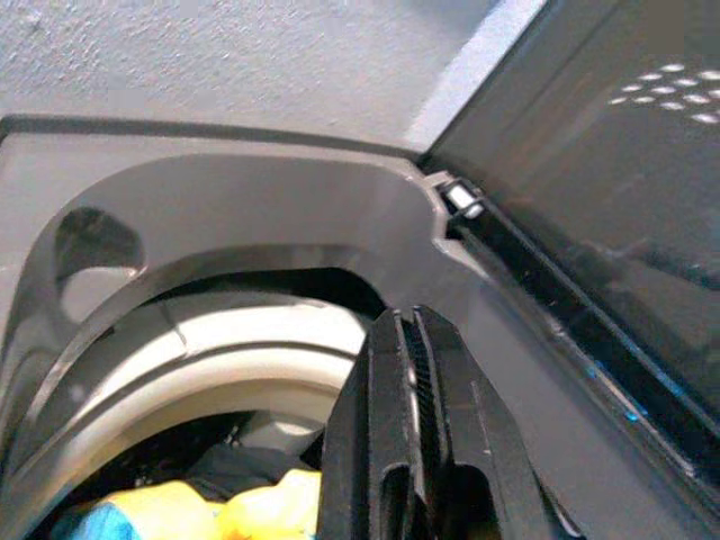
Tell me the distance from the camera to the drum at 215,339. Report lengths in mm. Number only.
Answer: 320
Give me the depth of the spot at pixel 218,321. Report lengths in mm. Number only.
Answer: 323
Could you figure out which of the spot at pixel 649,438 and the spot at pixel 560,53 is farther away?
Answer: spot at pixel 560,53
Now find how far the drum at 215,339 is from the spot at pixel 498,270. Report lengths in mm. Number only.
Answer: 204
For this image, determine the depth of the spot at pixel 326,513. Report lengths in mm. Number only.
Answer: 60
